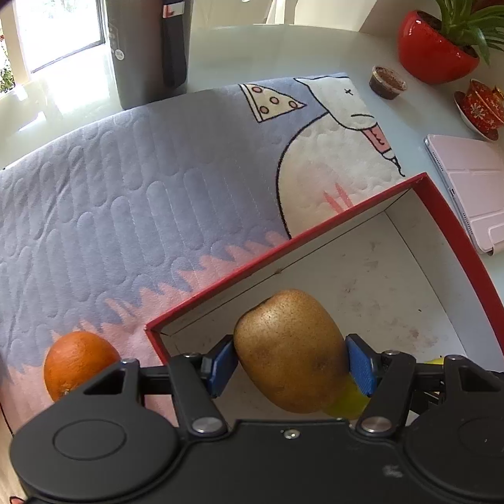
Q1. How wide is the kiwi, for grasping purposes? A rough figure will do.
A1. Roughly 47 mm

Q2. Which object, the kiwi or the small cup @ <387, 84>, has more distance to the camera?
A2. The small cup

